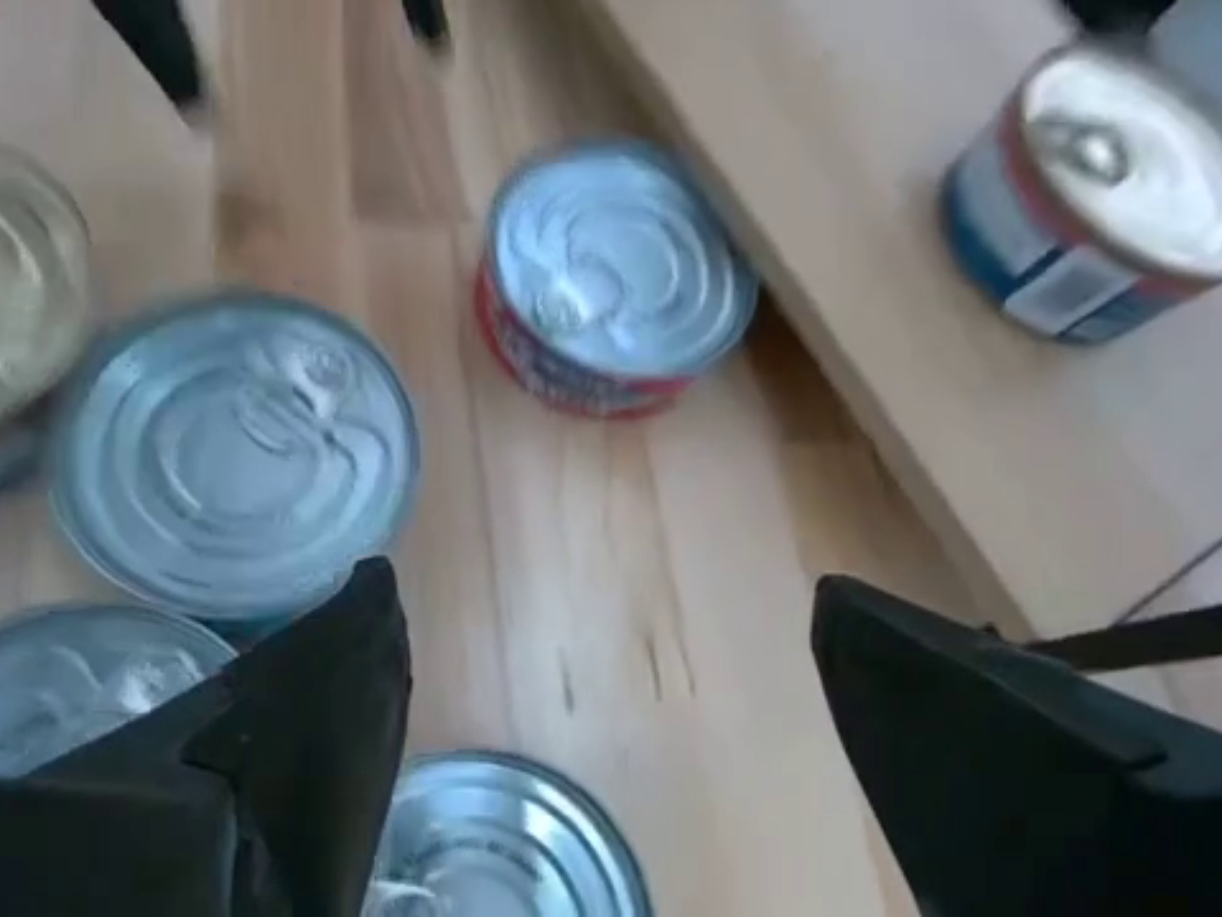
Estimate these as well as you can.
(1) Can I get the width of the red-sided tin at (614, 284)? A rough figure will do. Spell it out.
Solution: eight centimetres
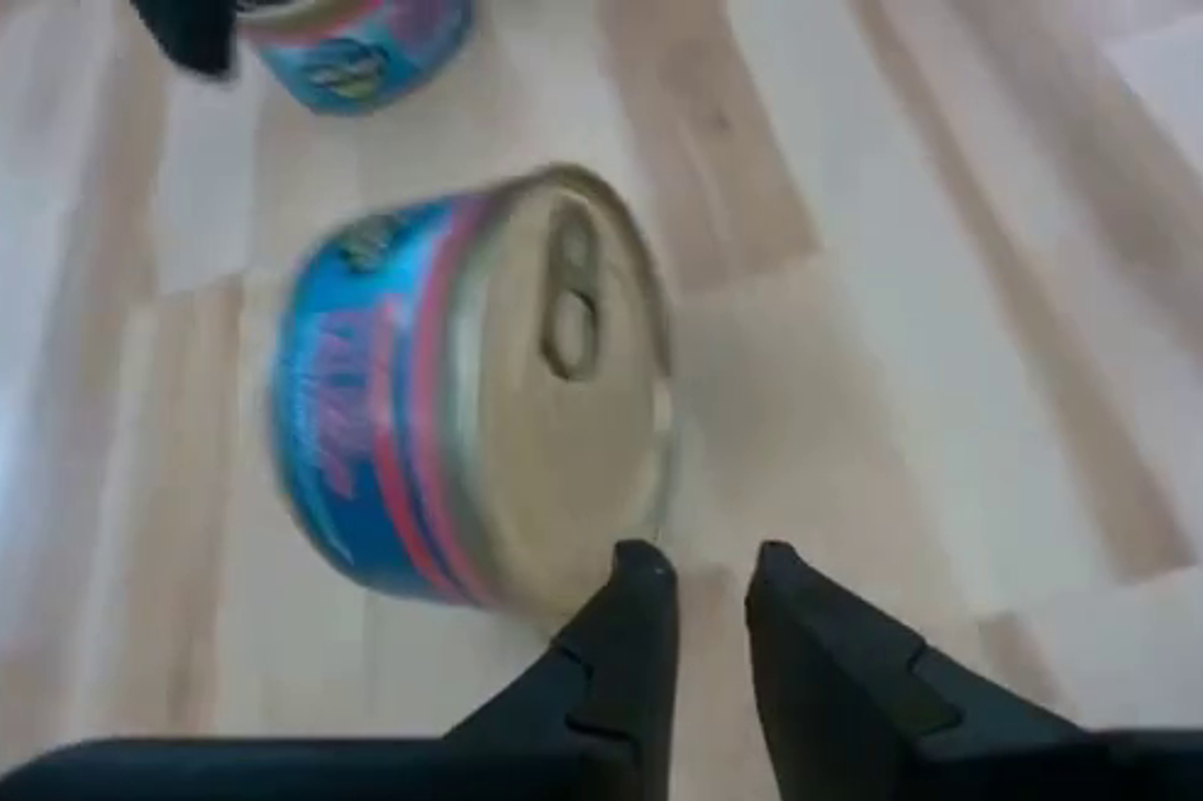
(2) Can I get the width of the blue-labelled tuna tin at (472, 401)? A rough figure will do. Spell it out.
Solution: eight centimetres
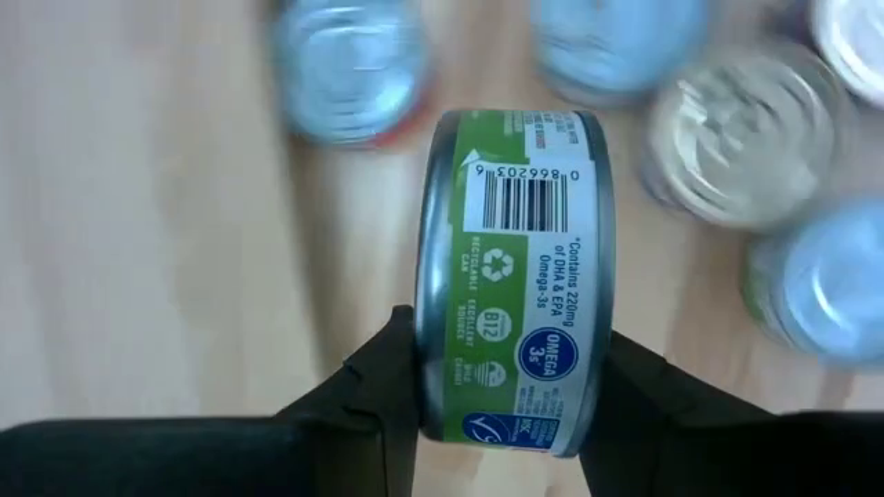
(3) Can I get the width of the silver-lidded tin at (514, 305)? A rough figure will do. Spell it out.
Solution: three centimetres
